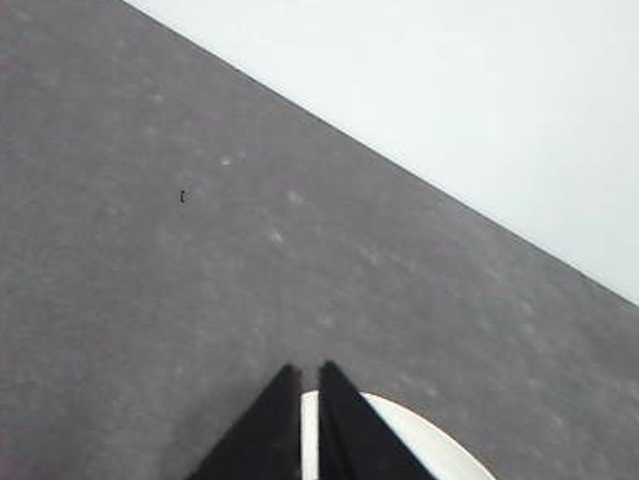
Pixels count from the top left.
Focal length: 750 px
How far off is point (309, 258) from whoever took this picture, in mm?
555 millimeters
How far off is point (20, 432) from whoever took this picture, in mm?
308 millimeters
How far off is point (219, 431) from whoever took this picture, in mm?
374 millimeters
How far off is point (47, 183) from whoever took this picture, in mm?
435 millimeters
